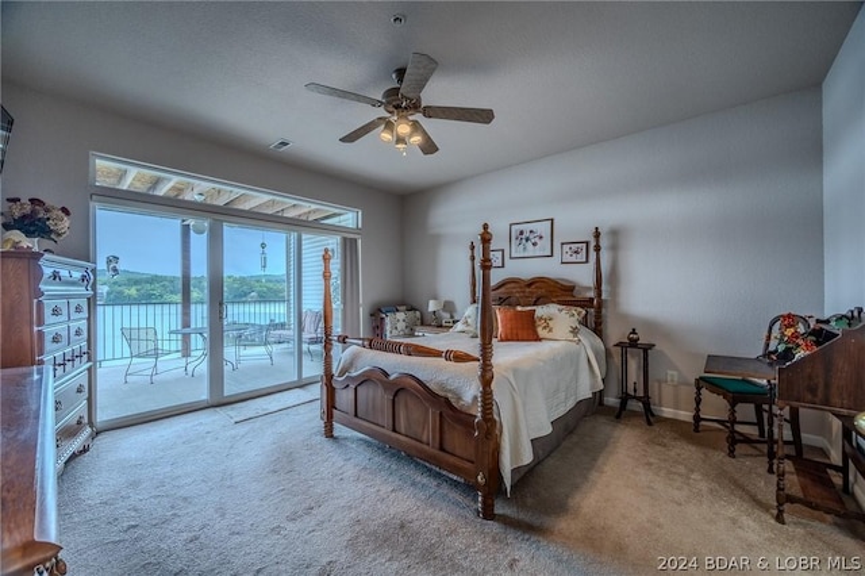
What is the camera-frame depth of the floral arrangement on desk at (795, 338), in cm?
229.9
